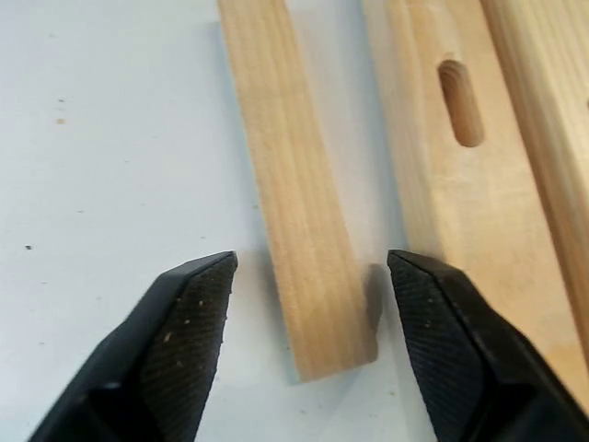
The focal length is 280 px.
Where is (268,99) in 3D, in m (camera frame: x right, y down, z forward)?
(-0.013, -0.050, 0.099)

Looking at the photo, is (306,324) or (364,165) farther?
(364,165)

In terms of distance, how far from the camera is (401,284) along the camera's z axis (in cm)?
7.8

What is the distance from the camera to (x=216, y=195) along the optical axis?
0.108 metres

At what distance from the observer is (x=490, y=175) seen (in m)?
0.089

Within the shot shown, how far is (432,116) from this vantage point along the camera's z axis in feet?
0.293

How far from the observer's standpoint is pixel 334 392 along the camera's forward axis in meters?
0.100

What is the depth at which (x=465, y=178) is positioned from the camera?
8.8 centimetres

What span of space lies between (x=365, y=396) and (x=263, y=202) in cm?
7.8

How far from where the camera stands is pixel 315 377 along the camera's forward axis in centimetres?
8.7

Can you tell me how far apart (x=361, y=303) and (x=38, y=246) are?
118 millimetres

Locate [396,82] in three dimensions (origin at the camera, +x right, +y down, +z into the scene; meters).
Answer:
(0.031, -0.053, 0.095)

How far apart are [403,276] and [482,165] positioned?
46 millimetres

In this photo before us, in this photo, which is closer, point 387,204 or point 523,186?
point 523,186

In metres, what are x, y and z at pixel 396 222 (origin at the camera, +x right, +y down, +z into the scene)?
(0.037, -0.007, 0.111)

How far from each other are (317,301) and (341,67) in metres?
0.098

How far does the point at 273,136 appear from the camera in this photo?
97 millimetres

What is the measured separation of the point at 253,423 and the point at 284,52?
131 mm

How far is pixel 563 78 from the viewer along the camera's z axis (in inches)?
3.74

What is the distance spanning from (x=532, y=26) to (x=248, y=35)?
10.2cm

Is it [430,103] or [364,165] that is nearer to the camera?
[430,103]
